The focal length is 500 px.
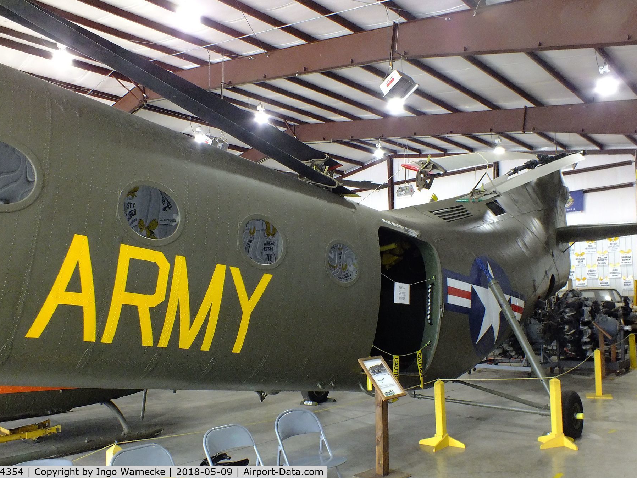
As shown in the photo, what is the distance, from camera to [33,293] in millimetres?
2980

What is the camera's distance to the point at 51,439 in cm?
788

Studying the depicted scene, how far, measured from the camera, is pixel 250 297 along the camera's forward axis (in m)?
4.15

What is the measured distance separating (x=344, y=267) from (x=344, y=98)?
1319cm

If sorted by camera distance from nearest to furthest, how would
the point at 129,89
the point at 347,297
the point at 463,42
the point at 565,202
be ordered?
the point at 347,297, the point at 463,42, the point at 565,202, the point at 129,89

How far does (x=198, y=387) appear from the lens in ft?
13.5

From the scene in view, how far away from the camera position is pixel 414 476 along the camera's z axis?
223 inches

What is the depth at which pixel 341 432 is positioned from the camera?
7745mm

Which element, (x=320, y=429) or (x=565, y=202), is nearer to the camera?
(x=320, y=429)

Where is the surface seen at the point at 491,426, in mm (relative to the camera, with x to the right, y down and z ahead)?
(2723, 2956, 7910)

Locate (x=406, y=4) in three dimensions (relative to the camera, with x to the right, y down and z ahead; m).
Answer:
(1.90, -5.04, 10.76)

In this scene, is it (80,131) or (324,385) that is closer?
(80,131)

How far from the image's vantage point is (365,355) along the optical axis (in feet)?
17.8

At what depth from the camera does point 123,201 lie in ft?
11.4

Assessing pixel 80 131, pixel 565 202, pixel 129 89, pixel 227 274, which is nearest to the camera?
pixel 80 131

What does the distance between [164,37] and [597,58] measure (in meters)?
10.7

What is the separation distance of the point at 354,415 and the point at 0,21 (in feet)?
39.3

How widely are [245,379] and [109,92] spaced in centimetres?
1532

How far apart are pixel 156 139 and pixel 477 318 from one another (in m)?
5.15

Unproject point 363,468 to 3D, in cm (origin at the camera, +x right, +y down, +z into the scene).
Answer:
(53, 272, 594)

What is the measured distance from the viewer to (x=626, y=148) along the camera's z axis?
2344cm

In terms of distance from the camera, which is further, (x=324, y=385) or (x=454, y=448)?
(x=454, y=448)

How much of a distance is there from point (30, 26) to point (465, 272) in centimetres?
576
